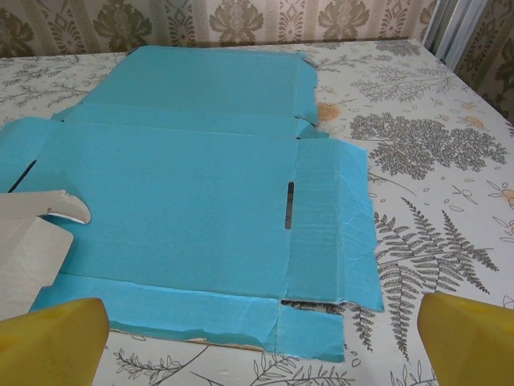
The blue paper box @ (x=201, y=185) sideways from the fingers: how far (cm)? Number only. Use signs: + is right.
-4.0

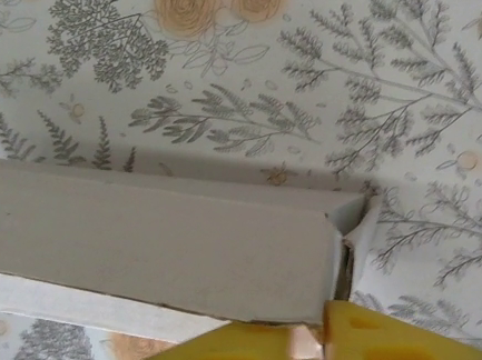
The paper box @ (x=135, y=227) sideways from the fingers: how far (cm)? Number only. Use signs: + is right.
-4.3

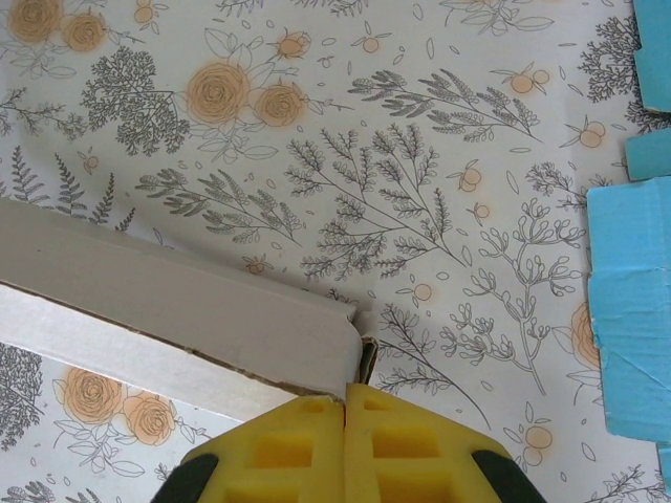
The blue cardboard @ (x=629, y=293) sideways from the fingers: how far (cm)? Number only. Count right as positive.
14.3

